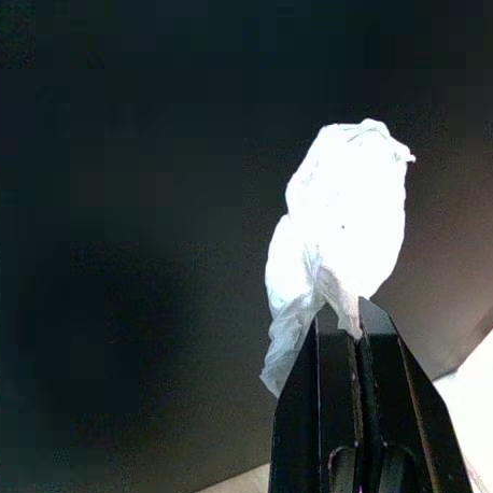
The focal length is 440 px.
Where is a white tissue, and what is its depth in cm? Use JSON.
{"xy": [336, 242], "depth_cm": 11.1}
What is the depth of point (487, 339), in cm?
114.2
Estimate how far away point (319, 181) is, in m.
0.118
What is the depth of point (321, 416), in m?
0.070
